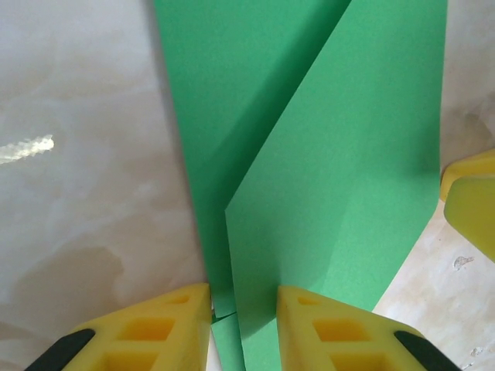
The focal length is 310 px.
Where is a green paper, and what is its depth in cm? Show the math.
Location: (332, 205)
Edge pixels: (243, 353), (445, 17)
Size in the image = sqrt((445 - 243)^2 + (353 - 17)^2) = 392 px
Physical size ≈ 12.9 cm
Distance = focal length * physical size / size in the image = 310 * 12.9 / 392 = 10.2 cm
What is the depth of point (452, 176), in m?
0.113
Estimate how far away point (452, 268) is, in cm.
13.9
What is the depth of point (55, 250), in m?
0.073
